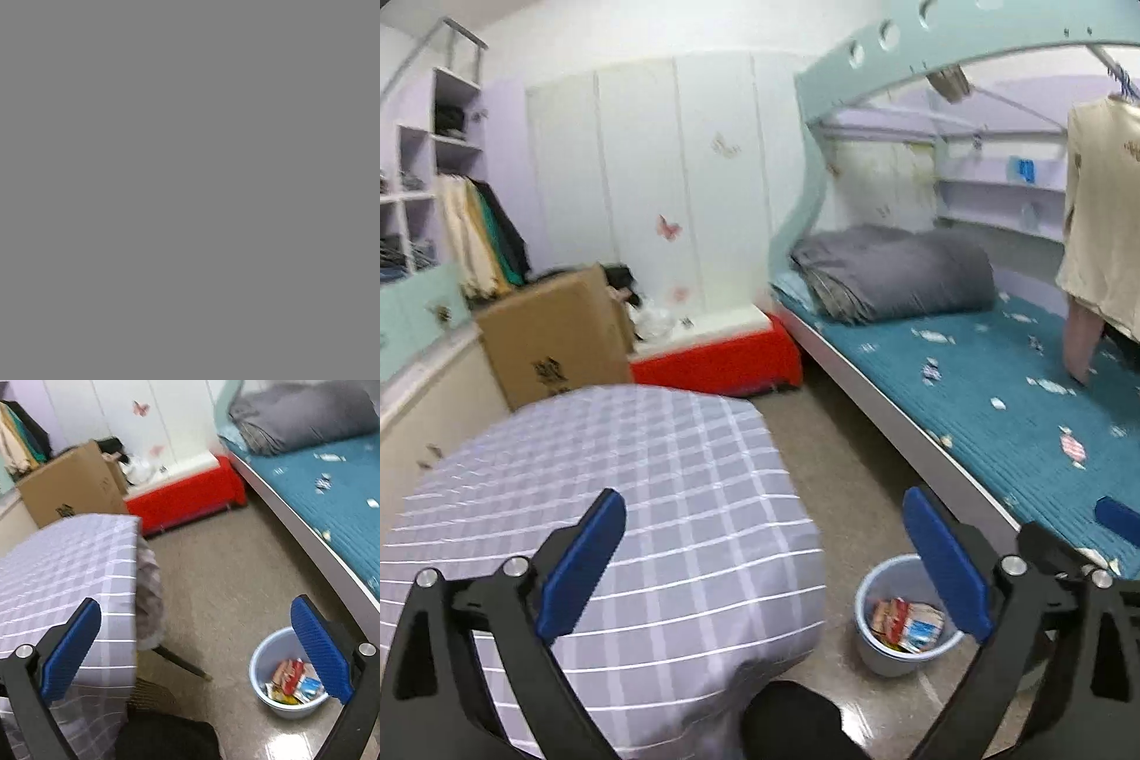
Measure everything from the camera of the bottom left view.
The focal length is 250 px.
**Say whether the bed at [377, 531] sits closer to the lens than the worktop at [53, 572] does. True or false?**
False

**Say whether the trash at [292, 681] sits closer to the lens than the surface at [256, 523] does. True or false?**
True

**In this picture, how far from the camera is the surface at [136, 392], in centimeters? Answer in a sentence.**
In camera coordinates, the surface at [136, 392] has a depth of 139.9 cm.

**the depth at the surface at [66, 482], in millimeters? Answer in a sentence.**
In camera coordinates, the surface at [66, 482] has a depth of 1096 mm.

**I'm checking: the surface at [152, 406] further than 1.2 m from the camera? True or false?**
True

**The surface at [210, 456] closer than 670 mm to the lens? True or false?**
False

